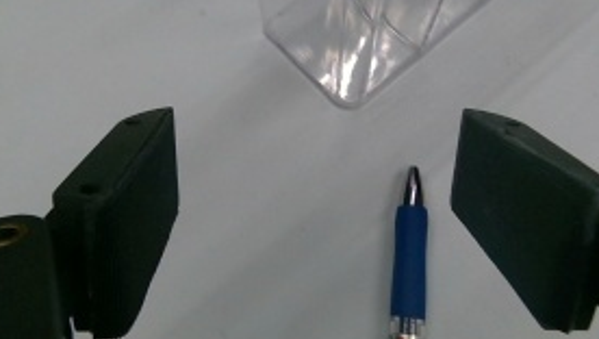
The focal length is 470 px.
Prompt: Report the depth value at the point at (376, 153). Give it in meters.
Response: 0.183 meters

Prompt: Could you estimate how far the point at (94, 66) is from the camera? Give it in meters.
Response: 0.206 meters

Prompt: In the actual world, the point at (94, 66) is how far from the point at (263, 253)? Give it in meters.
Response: 0.115 meters

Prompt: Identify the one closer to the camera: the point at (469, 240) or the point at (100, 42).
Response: the point at (469, 240)

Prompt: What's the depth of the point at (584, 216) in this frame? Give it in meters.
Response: 0.075 meters

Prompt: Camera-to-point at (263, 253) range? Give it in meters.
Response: 0.172 meters

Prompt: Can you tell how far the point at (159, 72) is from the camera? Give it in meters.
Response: 0.203 meters

